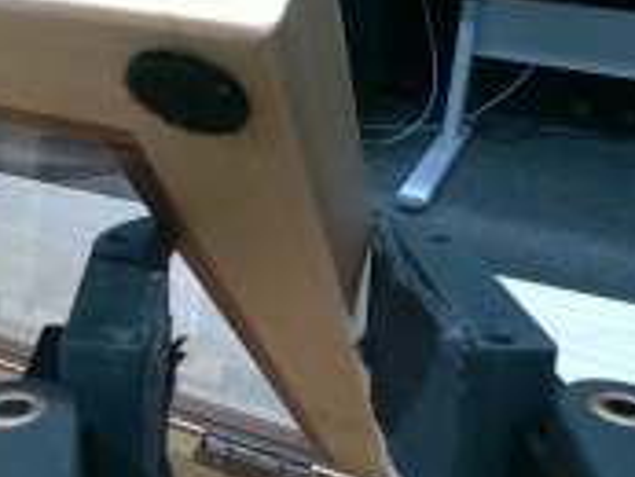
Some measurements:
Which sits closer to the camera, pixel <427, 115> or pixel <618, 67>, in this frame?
pixel <618, 67>
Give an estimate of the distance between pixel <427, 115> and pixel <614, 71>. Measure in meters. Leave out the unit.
0.5
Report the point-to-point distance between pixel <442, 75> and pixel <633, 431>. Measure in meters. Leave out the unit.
2.2
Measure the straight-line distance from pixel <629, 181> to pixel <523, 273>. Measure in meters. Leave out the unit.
0.5
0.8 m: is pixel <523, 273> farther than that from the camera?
Yes.
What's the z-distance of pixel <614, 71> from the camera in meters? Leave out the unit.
1.9
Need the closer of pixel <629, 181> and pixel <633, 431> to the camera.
pixel <633, 431>
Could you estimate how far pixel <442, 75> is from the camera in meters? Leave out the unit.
2.2
